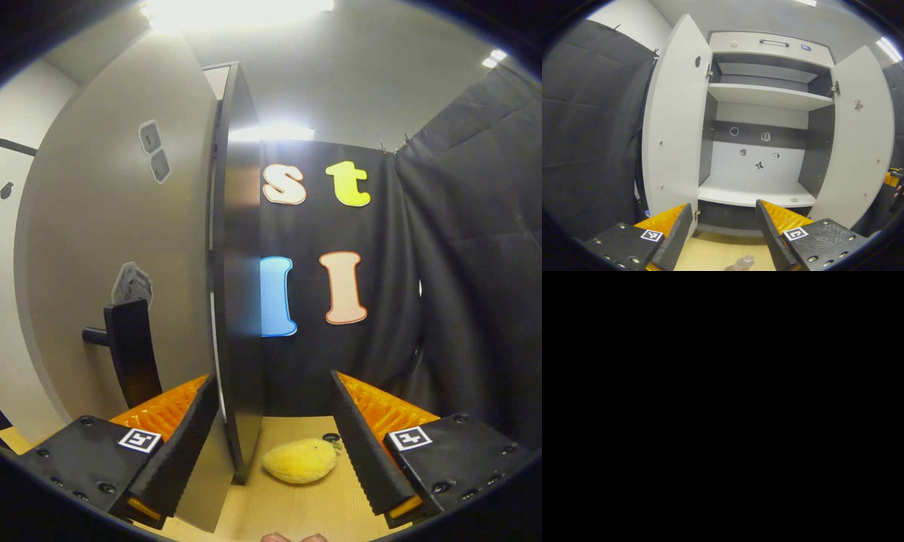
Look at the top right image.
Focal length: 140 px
The image puts the point at (x=659, y=187) at a depth of 23.6 cm.
The camera is separated from the cabinet @ (x=764, y=125) by 59.5 cm.
The Euclidean distance from the cabinet @ (x=764, y=125) to the point at (x=770, y=140) measures 8.7 cm.
The estimated distance from the point at (x=644, y=151) to the point at (x=772, y=178) is 58.6 cm.
Relative to the camera, the point at (x=644, y=151) sits at a depth of 20.7 cm.
